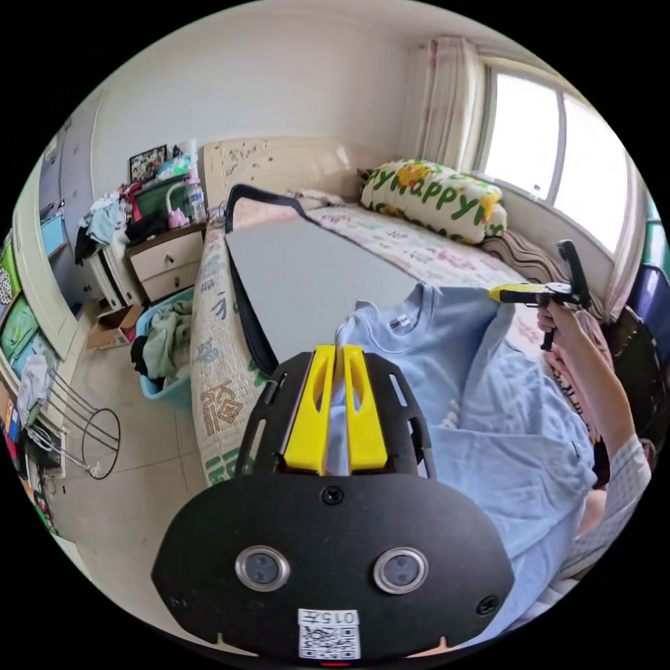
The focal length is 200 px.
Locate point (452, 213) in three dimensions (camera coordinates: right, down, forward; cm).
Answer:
(73.1, -80.4, 95.2)

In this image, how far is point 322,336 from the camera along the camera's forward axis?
13.77 inches

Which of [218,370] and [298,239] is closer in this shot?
[218,370]

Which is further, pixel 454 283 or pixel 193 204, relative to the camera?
pixel 193 204

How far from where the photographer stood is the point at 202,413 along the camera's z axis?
260 mm

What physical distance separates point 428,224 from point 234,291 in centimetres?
131.7

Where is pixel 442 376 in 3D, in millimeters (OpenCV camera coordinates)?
(170, 56, 285)

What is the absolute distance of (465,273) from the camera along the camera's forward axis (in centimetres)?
65.6

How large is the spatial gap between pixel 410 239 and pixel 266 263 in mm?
728

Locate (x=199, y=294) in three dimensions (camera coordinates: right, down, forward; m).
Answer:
(-0.397, -0.134, 0.475)

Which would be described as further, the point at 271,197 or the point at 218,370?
the point at 271,197

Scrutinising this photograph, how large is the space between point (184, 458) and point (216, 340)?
1.945ft

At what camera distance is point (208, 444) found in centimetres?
22.7

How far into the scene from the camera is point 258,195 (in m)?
0.881

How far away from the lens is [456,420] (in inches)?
9.60

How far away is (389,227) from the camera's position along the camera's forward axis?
999 mm

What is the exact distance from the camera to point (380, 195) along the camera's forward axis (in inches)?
47.08

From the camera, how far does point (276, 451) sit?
0.062m

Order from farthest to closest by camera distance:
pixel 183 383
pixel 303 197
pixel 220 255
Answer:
pixel 303 197 → pixel 220 255 → pixel 183 383

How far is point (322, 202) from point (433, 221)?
79.3 cm

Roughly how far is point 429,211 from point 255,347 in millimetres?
1370

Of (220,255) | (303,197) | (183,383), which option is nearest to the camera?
(183,383)

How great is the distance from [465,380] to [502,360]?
0.478 feet
